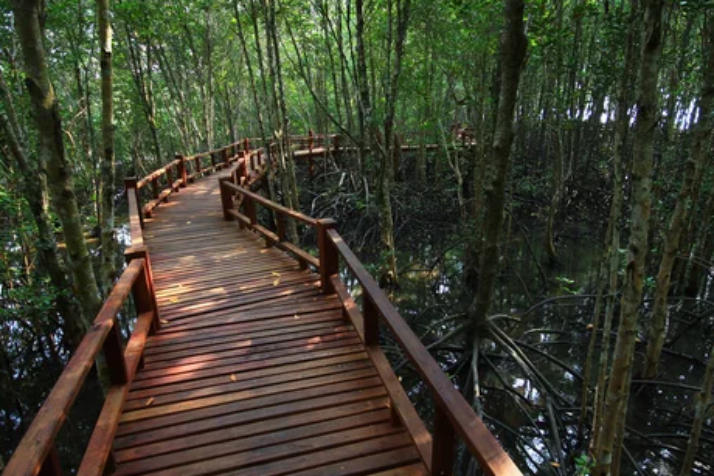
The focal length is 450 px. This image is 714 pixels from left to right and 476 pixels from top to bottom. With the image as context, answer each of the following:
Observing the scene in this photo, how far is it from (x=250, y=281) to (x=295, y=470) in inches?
147

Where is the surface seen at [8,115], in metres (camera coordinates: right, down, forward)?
(-4.75, -1.67, 6.27)

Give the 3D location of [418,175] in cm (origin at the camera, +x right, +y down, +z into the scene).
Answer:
(248, -249, 1795)

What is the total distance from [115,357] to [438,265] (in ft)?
33.9

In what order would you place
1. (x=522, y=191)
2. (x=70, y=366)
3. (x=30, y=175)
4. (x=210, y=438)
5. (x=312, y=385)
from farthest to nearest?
(x=522, y=191), (x=30, y=175), (x=312, y=385), (x=210, y=438), (x=70, y=366)

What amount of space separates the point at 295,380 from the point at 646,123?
3130mm

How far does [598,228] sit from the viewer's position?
48.0 feet

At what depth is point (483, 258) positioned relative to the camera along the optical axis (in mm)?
5412

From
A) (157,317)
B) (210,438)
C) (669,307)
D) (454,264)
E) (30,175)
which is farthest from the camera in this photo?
(454,264)

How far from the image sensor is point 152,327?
4.70m

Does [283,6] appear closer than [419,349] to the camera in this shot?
No

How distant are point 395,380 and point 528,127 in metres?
16.2

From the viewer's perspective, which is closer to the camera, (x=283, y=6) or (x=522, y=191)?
(x=283, y=6)

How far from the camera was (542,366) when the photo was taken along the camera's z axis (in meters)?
7.96

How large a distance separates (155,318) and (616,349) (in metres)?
4.27

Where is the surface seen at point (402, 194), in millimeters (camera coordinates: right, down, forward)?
(1675, -1566, 16183)

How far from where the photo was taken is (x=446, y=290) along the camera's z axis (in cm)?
1160

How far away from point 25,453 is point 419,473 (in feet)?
6.64

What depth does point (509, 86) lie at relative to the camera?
4.47m

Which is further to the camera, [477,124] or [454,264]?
[454,264]

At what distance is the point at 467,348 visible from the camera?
243 inches

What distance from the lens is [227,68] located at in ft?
80.4

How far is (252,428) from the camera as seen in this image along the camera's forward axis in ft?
10.6
